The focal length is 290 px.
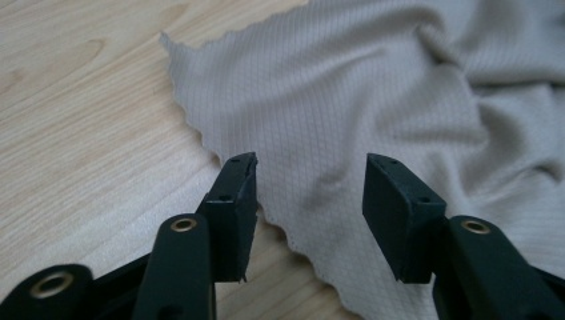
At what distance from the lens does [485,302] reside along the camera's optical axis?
4.8 centimetres

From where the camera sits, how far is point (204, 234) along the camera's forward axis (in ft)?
0.212

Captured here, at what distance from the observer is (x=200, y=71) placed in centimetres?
14.9

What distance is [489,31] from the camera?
15.8 cm

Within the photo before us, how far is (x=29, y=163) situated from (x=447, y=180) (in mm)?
174

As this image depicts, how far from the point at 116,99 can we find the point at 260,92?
0.232 feet

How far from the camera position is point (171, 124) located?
0.136 metres

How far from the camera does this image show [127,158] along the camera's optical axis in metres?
0.128

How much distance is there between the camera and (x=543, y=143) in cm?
13.1

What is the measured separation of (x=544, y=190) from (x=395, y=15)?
4.33 inches

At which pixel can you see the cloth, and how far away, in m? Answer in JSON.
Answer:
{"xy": [372, 86], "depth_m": 0.144}

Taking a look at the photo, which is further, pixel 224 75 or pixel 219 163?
pixel 224 75

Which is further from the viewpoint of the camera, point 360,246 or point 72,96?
point 72,96

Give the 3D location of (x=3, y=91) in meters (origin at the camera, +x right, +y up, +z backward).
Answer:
(-0.137, 0.034, -0.142)

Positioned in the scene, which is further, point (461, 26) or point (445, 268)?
point (461, 26)

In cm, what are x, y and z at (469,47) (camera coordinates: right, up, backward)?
(9.9, 6.0, -15.2)

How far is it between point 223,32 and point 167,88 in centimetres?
4.6

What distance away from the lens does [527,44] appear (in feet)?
0.494
